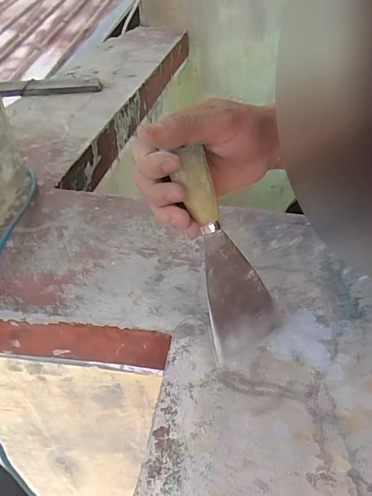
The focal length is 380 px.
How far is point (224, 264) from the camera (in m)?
0.287
